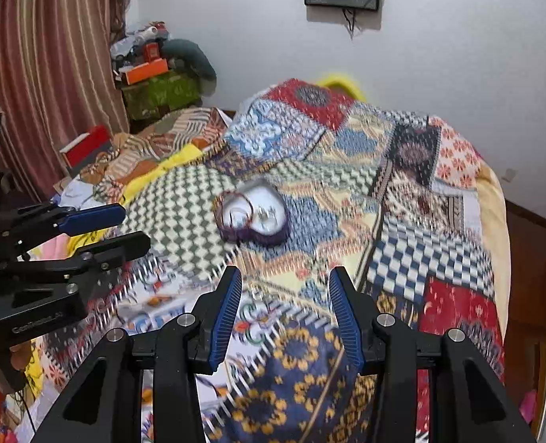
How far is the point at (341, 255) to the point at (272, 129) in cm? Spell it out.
forty-two centimetres
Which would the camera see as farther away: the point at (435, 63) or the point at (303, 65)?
the point at (303, 65)
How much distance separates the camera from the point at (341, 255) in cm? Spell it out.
twenty-eight centimetres
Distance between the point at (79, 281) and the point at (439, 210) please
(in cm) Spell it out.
fifty-seven centimetres
